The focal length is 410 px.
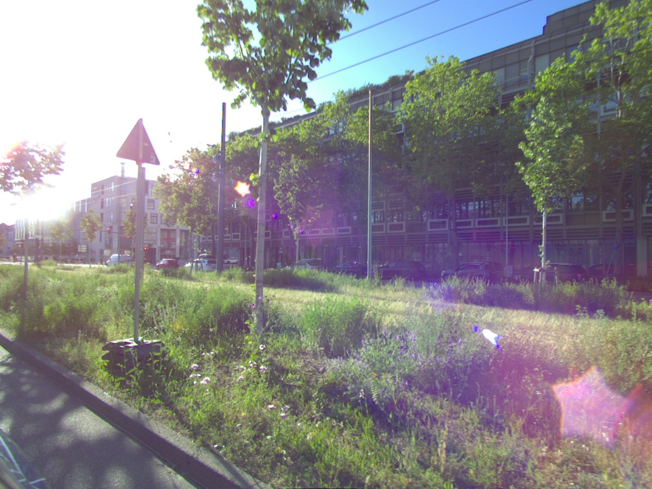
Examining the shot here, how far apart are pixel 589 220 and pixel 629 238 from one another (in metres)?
3.03

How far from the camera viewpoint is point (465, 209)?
45.5 metres

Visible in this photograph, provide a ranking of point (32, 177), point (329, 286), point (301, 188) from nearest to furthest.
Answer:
point (32, 177) < point (329, 286) < point (301, 188)

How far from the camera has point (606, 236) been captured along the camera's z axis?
103 feet

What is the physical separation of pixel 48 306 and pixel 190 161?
43.9 m

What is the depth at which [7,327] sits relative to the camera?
301 inches

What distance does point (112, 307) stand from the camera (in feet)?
26.8

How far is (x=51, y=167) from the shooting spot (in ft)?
39.5

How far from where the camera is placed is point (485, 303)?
11713 mm

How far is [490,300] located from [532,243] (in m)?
26.4

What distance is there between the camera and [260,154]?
4.63 metres

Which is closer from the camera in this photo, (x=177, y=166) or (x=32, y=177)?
(x=32, y=177)

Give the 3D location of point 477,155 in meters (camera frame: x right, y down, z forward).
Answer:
(11.40, -6.52, 30.53)

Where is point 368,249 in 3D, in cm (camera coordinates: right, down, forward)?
(187, 22, 1771)

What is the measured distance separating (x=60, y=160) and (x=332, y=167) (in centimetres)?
2585

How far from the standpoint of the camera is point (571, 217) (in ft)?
110

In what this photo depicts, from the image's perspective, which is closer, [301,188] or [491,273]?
[301,188]

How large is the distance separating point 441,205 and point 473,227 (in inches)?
193

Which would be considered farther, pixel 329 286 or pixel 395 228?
pixel 395 228

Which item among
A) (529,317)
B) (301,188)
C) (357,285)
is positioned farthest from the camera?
(301,188)

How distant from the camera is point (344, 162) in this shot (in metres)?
43.2

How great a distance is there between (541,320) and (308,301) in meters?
5.91

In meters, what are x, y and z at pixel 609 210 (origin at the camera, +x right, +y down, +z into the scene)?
(21.84, -2.56, 31.23)
